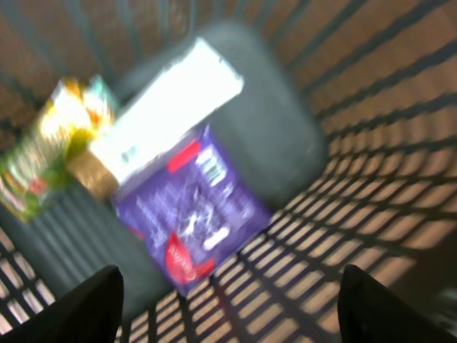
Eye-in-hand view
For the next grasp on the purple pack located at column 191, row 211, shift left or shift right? left
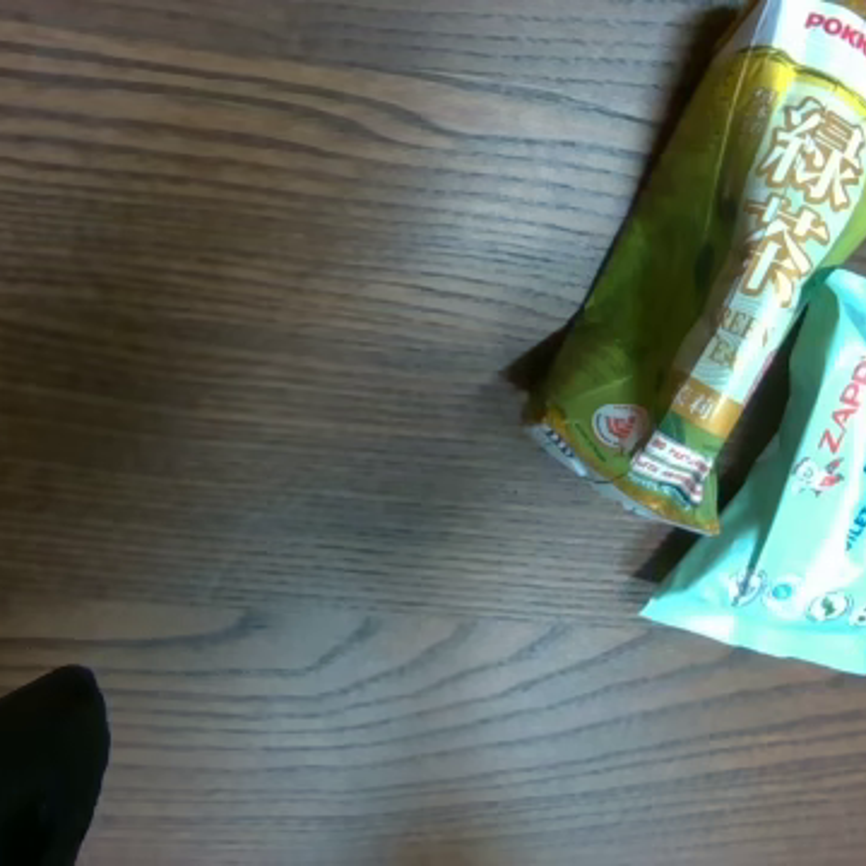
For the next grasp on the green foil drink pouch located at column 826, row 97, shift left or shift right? right
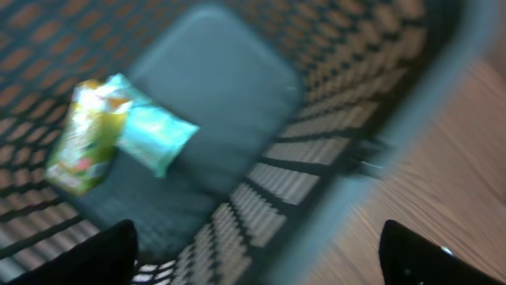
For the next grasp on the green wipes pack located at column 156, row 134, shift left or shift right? left
